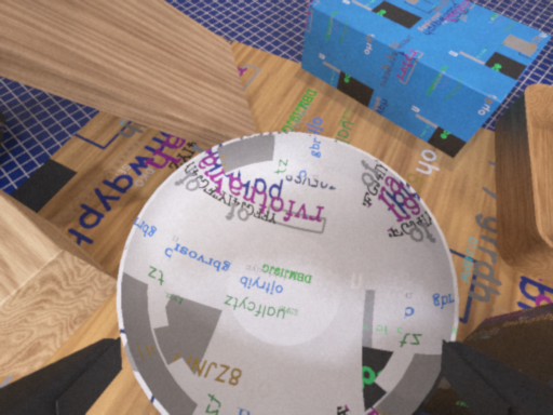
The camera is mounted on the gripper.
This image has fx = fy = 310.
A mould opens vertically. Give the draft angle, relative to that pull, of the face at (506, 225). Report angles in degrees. 0
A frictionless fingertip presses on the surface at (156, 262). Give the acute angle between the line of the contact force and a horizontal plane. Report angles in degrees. 35
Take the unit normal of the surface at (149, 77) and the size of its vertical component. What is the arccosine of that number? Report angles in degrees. 43
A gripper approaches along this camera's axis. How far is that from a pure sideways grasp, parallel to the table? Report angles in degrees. 62
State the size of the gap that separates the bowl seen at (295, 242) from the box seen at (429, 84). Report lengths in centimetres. 7.4
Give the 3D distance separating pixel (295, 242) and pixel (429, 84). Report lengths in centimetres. 12.8
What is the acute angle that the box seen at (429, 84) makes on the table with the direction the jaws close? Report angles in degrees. 41
